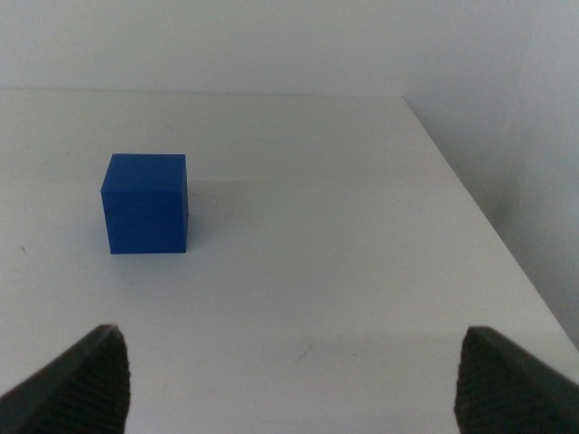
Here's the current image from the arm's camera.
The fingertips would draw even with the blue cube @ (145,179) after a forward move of 10 inches.
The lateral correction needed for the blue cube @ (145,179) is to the left.
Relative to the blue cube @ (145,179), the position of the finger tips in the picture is lower.
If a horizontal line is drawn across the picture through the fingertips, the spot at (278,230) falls above it.
